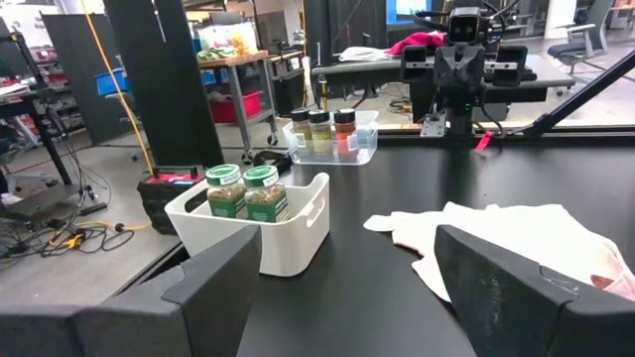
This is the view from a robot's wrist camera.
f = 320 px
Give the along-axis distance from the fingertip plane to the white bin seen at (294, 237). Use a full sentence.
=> Looking down the gripper's axis, the fingertips are behind the white bin seen at (294, 237) by 8.7 in.
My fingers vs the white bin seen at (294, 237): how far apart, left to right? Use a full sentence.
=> Taken left-right from the claw, the white bin seen at (294, 237) is located 1.6 in left.
